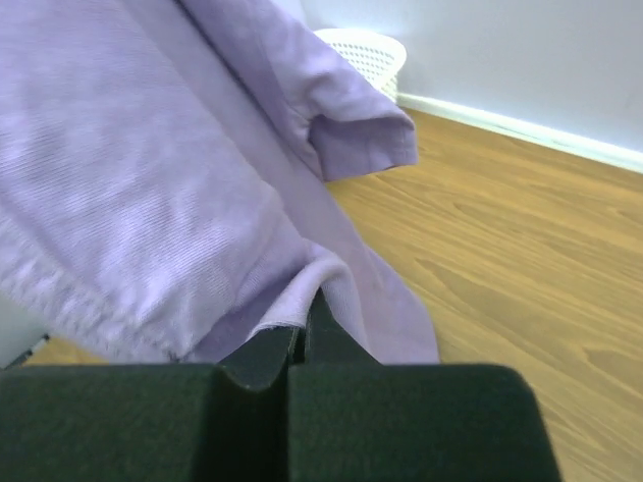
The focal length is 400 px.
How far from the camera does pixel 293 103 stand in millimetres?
186

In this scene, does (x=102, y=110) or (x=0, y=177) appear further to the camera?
(x=102, y=110)

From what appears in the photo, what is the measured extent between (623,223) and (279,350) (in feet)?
1.575

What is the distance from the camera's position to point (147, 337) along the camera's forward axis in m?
0.114

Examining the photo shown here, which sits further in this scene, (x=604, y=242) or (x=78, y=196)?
(x=604, y=242)

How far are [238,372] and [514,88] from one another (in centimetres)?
58.2

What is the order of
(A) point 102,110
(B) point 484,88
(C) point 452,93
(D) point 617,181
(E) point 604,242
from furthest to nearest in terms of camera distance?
(C) point 452,93
(B) point 484,88
(D) point 617,181
(E) point 604,242
(A) point 102,110

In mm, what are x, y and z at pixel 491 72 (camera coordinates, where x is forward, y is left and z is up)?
(541, -232, 229)

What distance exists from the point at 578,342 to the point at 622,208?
175mm

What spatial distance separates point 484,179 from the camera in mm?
516

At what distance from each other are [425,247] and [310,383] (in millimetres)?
465

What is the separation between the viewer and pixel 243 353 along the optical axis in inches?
3.40

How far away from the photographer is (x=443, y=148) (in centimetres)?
56.9

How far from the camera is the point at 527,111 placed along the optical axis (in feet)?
1.785

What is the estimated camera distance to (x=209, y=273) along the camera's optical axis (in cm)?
12.1

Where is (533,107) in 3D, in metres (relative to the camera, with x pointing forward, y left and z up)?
(0.533, -0.285, 0.180)

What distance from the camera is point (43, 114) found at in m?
0.112

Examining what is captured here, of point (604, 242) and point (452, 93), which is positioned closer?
point (604, 242)

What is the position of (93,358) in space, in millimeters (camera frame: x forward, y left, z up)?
(525, 302, -155)

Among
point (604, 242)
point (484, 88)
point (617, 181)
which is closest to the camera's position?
point (604, 242)

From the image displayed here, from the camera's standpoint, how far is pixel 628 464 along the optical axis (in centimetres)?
31.0

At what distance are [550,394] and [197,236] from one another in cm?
36.1

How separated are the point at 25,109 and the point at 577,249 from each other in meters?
0.478
